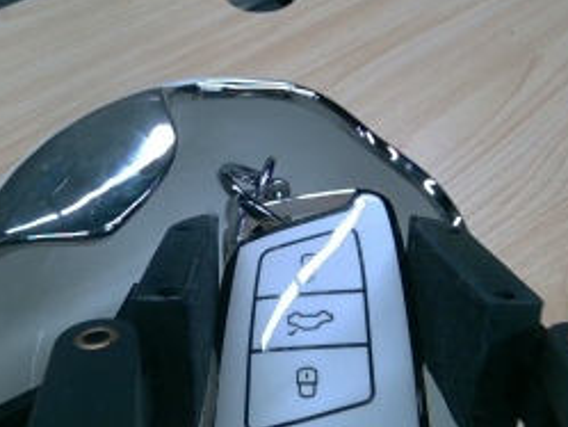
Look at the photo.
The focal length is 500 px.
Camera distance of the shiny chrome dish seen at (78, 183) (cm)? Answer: 9.4 cm
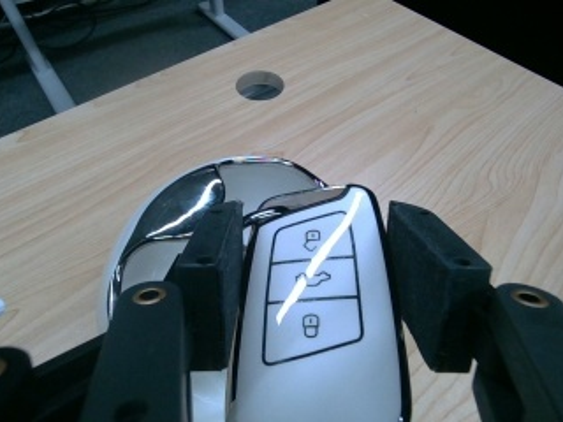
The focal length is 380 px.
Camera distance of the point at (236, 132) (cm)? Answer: 35.2 cm
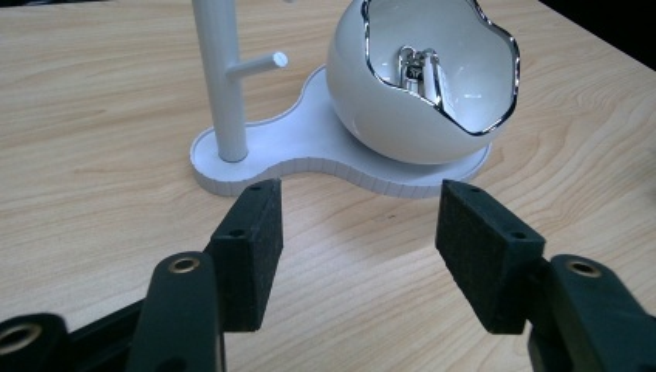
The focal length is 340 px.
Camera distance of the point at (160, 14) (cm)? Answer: 35.6 cm
